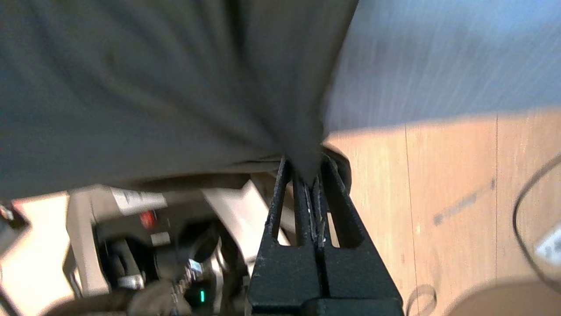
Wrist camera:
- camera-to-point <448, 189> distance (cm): 64
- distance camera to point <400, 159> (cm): 65
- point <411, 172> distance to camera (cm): 65
